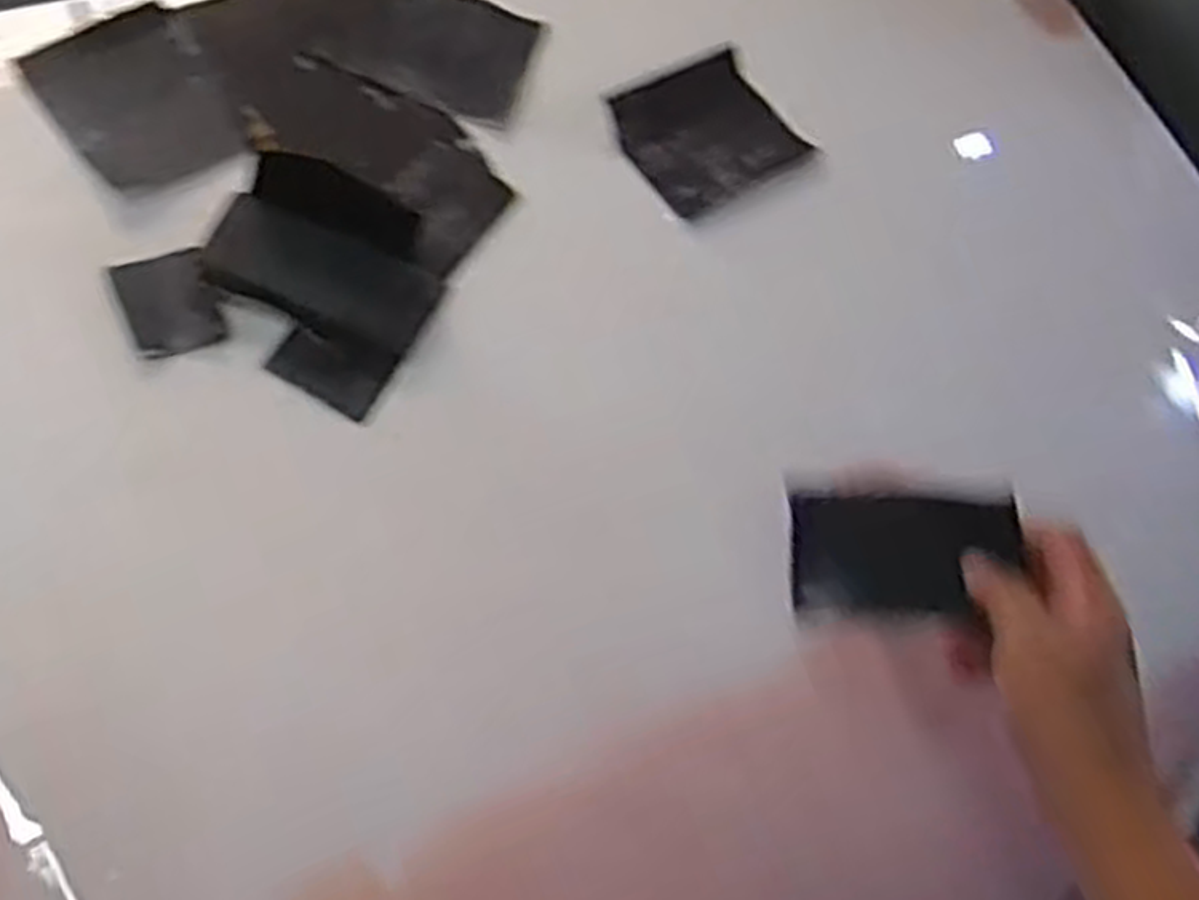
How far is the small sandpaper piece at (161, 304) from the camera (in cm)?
70.6
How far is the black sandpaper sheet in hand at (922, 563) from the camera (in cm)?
58.6
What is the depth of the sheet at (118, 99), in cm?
78.7
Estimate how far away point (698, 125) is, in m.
0.861
